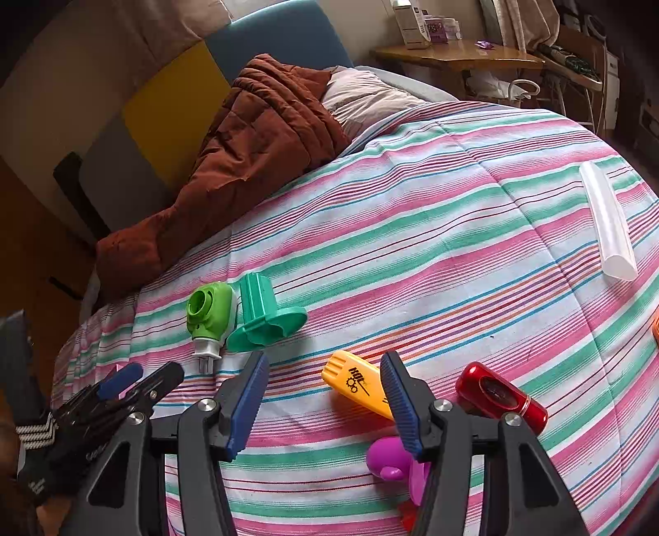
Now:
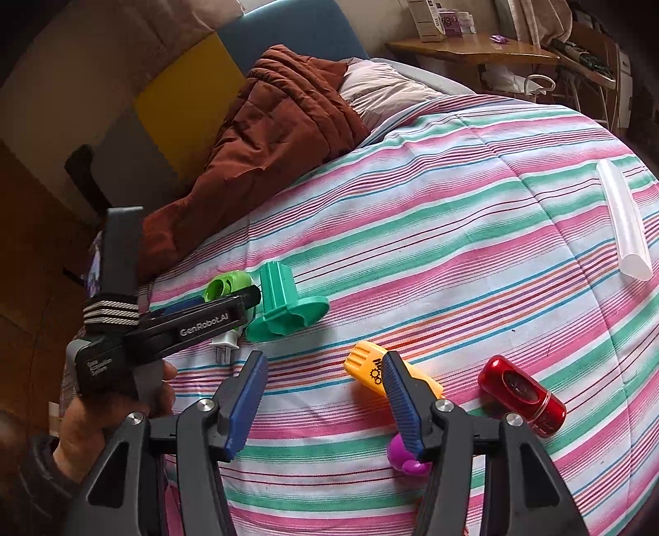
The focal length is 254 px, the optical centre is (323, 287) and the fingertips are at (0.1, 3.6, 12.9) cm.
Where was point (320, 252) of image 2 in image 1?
[299, 263]
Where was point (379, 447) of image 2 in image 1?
[359, 454]
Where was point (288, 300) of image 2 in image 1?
[267, 311]
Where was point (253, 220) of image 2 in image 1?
[235, 231]
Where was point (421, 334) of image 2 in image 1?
[397, 343]
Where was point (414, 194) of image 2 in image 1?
[393, 203]
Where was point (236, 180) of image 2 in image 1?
[218, 191]
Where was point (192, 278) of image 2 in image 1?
[176, 289]
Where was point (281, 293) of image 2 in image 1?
[260, 304]
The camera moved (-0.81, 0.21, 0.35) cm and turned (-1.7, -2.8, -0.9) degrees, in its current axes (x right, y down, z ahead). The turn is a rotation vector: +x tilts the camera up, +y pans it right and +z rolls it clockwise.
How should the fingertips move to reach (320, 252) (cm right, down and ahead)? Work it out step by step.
In image 1: (299, 263)
Lens distortion: small
With the camera's turn undone = (299, 263) rotated by (1.7, 2.8, 0.9) degrees = (312, 255)
Disparity in x = 312 - 320 = -8 px, too small to triangulate
Depth ≈ 24.6 cm
Right of the camera = (x - centre x) * depth / focal length = (320 - 323) * 24.6 / 254 = -0.3 cm
Down from the camera = (y - centre y) * depth / focal length = (252 - 287) * 24.6 / 254 = -3.4 cm
From the fingertips = (right, down, depth) - fingertips = (-0.3, -3.4, 24.6) - (0.1, 3.6, 12.9) = (-0.4, -7.0, 11.7) cm
Would closing now pinch that exact spot? no
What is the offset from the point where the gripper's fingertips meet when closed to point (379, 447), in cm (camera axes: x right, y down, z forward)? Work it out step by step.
In image 1: (359, 454)
Lens distortion: too large to triangulate
Depth ≈ 14.5 cm
Right of the camera ≈ 3.8 cm
Down from the camera ≈ 10.8 cm
From the fingertips = (right, down, depth) - fingertips = (3.8, 10.8, 14.5) - (0.1, 3.6, 12.9) = (3.7, 7.2, 1.6) cm
Would closing now pinch that exact spot? no
